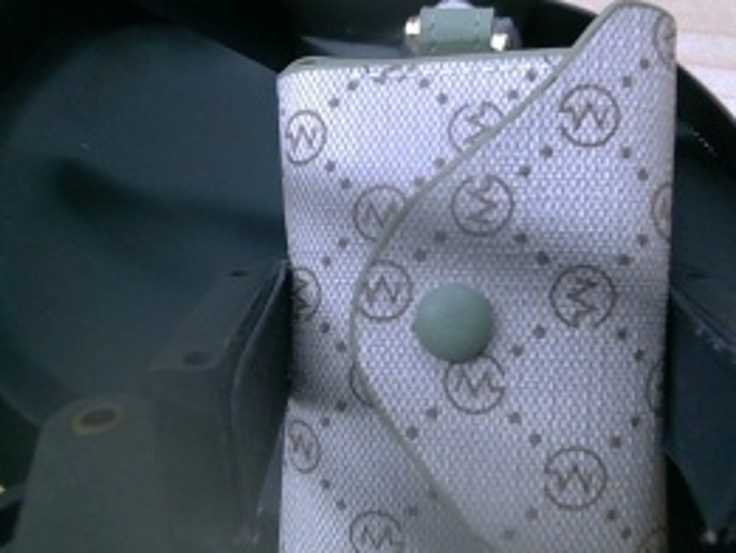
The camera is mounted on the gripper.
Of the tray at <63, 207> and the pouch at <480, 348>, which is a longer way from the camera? The tray is farther.
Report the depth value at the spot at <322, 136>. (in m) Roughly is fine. It's about 0.09 m away.
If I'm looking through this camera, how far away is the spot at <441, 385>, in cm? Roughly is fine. Somewhere near 8 cm.
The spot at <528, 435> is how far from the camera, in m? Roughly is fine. Maybe 0.08 m.
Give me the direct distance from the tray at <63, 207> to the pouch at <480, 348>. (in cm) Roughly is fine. approx 19 cm
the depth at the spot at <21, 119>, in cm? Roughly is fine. It's about 24 cm away.
